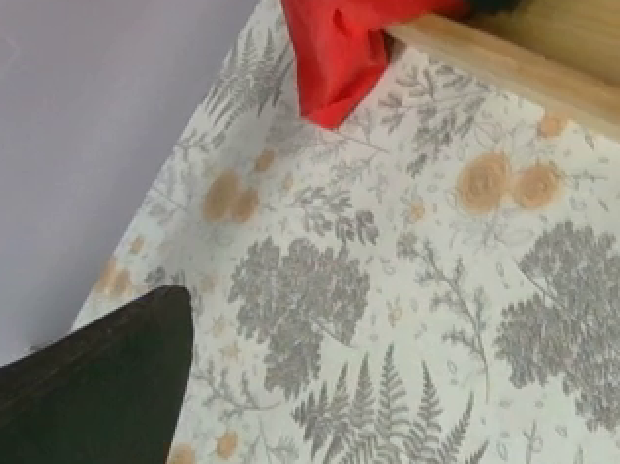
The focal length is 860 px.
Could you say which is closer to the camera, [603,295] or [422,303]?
[603,295]

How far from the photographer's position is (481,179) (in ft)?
1.643

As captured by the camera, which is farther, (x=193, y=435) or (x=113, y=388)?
(x=193, y=435)

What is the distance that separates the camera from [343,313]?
1.807 feet

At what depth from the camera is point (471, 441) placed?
439 mm

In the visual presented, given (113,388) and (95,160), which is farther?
(95,160)

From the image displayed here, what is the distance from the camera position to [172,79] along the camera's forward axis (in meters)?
0.833

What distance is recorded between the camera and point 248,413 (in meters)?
0.585

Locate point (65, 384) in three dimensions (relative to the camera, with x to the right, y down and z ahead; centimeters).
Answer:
(-2.8, 1.8, 10.5)

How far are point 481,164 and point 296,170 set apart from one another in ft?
0.595

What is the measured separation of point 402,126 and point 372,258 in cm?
9.4

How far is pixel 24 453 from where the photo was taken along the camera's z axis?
9.6cm

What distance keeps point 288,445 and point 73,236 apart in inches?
15.41

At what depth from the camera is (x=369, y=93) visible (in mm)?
614

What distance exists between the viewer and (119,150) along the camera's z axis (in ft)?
2.747

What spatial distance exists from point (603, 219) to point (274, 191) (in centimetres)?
29.7

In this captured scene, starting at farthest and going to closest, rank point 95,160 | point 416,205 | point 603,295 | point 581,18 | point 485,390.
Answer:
1. point 95,160
2. point 416,205
3. point 581,18
4. point 485,390
5. point 603,295

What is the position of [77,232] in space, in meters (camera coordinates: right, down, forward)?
(-0.216, 0.000, 0.850)

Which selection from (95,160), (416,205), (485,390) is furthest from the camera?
(95,160)

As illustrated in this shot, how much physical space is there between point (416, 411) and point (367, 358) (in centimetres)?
5.6

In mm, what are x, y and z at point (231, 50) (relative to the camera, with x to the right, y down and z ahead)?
(-70, -167, 797)

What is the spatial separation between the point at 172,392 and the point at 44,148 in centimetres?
70.3

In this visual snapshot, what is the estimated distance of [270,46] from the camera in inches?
29.44
